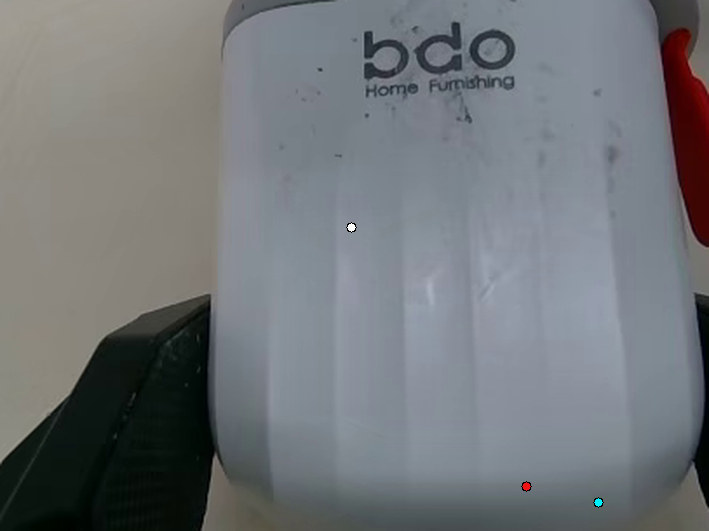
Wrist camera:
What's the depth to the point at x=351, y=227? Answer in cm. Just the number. 7.9
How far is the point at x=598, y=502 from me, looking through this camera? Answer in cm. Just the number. 6.8
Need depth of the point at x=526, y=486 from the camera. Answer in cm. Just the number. 6.8
